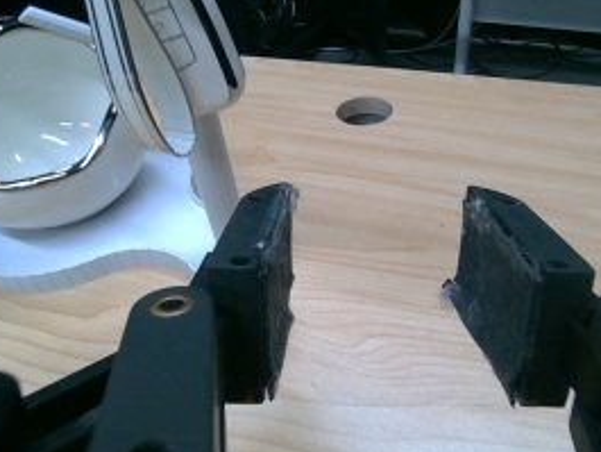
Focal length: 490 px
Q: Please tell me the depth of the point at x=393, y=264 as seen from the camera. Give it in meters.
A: 0.293 meters.
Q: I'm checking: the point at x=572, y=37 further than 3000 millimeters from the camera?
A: No.
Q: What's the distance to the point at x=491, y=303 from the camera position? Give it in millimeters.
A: 89 millimeters.
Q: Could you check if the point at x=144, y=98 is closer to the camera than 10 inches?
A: Yes.
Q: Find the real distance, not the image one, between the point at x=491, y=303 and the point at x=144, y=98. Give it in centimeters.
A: 13.5 centimeters.
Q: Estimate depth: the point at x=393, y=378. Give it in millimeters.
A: 240 millimeters.
